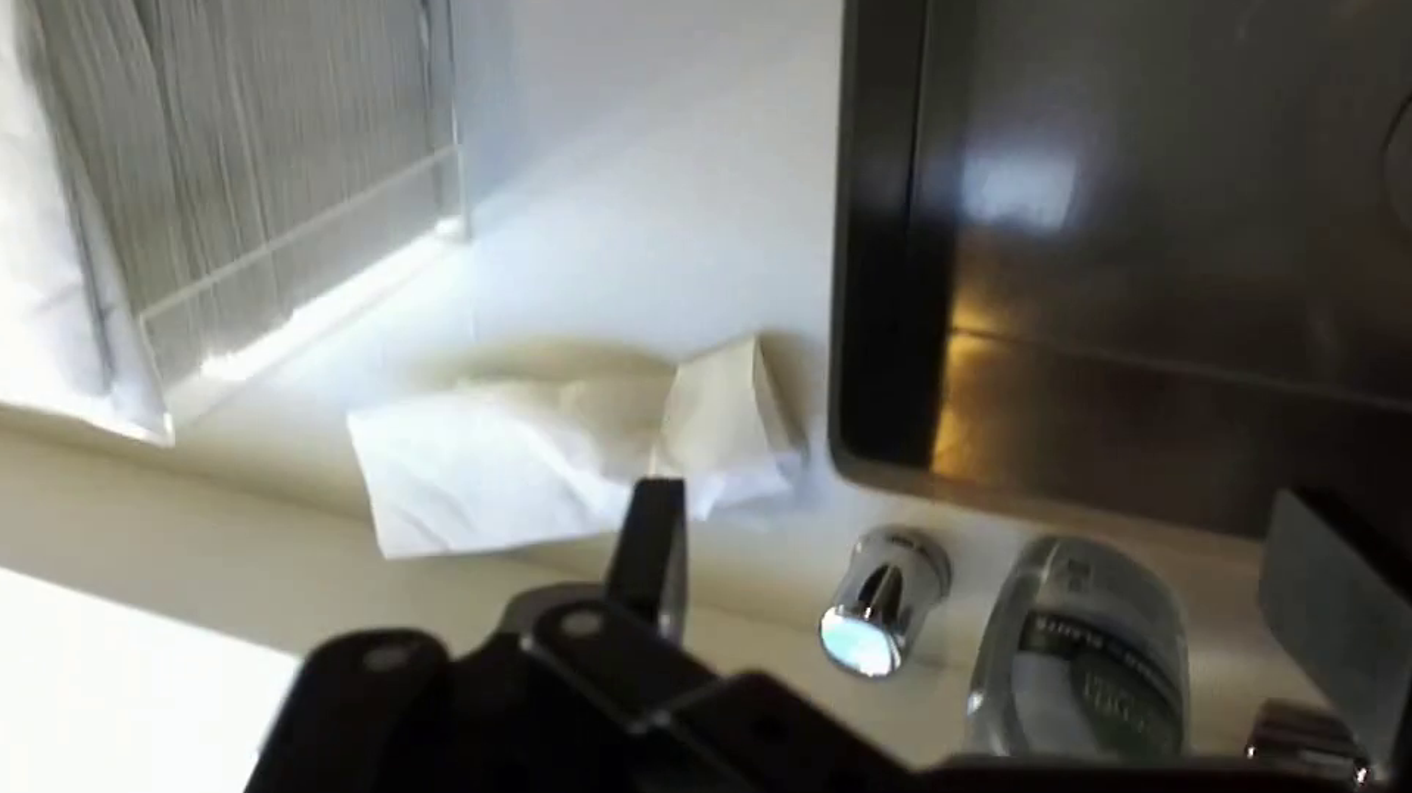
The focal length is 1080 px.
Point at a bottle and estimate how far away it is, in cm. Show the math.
Position in the image: (1081, 665)
Edges: (981, 643), (1186, 655)
Size in pixels = √((1186 - 981)² + (655 - 643)²) = 205 px
Physical size ≈ 7.6 cm
Distance = focal length × physical size / size in pixels = 1080 × 7.6 / 205 = 40.0 cm
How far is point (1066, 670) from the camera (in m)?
0.389
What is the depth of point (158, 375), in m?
0.346
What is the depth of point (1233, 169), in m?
0.537
